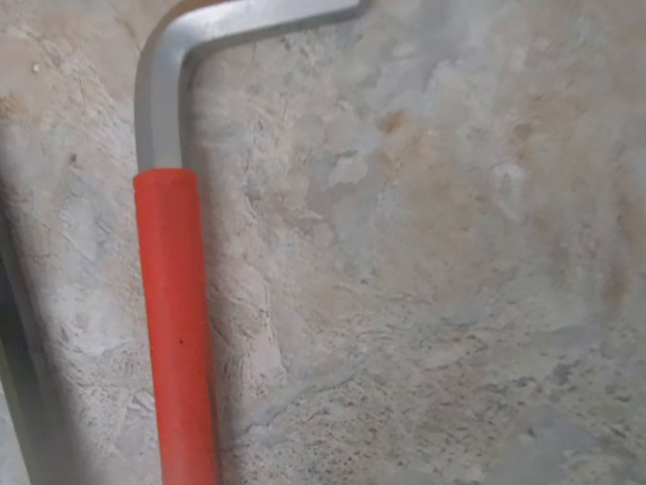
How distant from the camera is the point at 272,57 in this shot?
0.485 feet

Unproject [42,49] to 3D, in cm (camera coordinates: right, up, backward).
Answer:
(-6.8, 4.3, -15.6)

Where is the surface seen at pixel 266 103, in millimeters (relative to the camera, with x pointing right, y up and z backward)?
(-14, 28, -147)

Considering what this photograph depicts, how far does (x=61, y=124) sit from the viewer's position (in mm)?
154

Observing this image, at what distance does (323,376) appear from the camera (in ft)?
0.46

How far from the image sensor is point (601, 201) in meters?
0.14

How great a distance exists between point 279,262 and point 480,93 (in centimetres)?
5.3

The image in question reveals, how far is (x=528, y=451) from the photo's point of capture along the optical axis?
0.13 m

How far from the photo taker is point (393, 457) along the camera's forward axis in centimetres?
13.7

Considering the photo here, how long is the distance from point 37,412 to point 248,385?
2.03 inches

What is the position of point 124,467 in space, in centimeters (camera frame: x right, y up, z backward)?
(-4.9, -5.1, -14.6)

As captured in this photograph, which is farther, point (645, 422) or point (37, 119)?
point (37, 119)

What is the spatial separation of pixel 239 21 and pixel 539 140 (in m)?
0.07

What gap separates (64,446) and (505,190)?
0.12 m

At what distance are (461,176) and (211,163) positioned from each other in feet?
0.18

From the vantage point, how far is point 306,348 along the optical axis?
0.14 metres

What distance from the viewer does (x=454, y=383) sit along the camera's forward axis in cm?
13.6

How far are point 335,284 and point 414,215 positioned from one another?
0.02 m

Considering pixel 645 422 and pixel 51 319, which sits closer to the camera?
pixel 645 422

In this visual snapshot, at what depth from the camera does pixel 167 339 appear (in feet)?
0.44
